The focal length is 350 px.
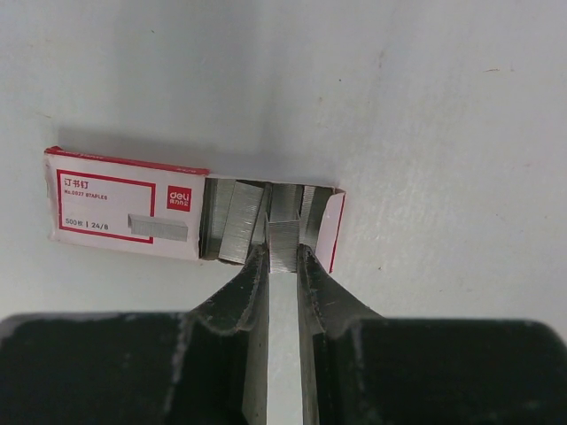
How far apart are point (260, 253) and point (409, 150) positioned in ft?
0.248

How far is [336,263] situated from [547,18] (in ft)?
0.419

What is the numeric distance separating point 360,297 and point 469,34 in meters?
0.120

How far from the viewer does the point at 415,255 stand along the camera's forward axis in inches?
6.22

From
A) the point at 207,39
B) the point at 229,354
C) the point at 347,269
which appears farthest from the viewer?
the point at 347,269

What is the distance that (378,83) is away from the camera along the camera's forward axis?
139mm

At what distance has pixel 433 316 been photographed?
6.78 inches

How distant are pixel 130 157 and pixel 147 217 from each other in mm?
28

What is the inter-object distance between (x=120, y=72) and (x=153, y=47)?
0.057ft

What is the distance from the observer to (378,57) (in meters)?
0.136

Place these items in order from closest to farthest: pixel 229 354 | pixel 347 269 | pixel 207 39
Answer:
pixel 229 354 → pixel 207 39 → pixel 347 269

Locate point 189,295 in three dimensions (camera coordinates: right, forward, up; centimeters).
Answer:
(-4.7, 16.6, -3.8)

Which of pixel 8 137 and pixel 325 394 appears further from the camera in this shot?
pixel 8 137

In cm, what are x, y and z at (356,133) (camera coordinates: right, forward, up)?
(2.9, 14.4, 3.4)

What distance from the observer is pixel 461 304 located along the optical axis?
164 mm

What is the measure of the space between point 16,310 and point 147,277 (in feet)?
0.236

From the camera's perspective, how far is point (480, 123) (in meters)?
0.142

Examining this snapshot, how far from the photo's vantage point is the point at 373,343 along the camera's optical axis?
3.4 cm

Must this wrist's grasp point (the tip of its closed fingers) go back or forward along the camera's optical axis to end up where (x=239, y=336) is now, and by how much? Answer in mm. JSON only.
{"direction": "back", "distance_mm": 96}

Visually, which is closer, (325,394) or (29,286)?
(325,394)

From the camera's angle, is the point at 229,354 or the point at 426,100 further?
the point at 426,100

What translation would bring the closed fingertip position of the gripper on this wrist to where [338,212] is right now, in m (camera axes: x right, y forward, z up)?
(0.023, 0.000, 0.018)

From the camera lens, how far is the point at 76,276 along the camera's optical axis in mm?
165

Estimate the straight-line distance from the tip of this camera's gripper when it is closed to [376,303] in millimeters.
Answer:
53

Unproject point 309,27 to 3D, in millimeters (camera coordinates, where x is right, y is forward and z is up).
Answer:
(9, 134, 73)

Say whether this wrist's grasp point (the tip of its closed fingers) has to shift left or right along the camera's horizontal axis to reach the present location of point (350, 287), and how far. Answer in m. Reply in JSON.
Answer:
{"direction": "right", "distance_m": 0.031}

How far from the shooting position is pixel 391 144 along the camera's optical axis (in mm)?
145
